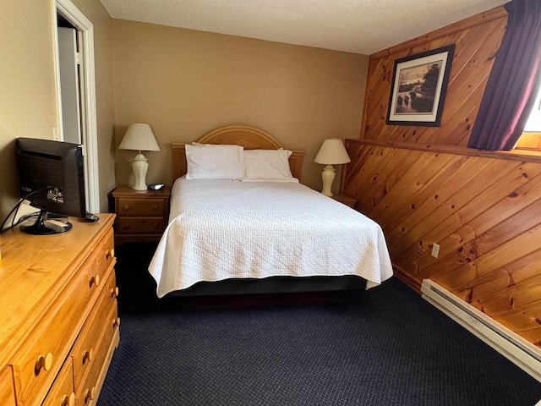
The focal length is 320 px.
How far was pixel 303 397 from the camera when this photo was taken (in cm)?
158

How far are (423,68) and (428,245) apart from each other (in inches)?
64.8

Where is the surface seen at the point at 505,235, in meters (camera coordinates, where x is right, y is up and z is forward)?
(1.54, -0.21, 2.10)

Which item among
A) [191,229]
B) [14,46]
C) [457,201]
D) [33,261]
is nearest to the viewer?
[33,261]

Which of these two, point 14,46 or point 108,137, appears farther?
point 108,137

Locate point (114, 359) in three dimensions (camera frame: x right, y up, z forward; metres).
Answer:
(-0.84, -0.84, 1.72)

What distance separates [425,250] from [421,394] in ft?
4.50

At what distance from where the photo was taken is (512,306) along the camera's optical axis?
80.4 inches

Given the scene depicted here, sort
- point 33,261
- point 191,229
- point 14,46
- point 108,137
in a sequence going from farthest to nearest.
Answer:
1. point 108,137
2. point 191,229
3. point 14,46
4. point 33,261

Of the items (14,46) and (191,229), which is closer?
(14,46)

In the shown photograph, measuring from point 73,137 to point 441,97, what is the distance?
311cm

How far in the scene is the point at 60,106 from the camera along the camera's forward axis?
183cm

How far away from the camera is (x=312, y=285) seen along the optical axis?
226cm

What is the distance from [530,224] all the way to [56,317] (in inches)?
96.5

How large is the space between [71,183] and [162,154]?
7.83ft

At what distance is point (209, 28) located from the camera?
10.9 ft

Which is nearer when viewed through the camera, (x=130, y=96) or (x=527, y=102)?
(x=527, y=102)

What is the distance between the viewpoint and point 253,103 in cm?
374

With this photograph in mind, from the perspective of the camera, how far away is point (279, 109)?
12.6ft

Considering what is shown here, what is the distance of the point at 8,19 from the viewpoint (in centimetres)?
132

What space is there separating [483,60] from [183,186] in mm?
2626

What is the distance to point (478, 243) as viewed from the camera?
2279 millimetres

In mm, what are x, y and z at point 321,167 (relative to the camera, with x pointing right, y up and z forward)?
(656, 450, 4109)
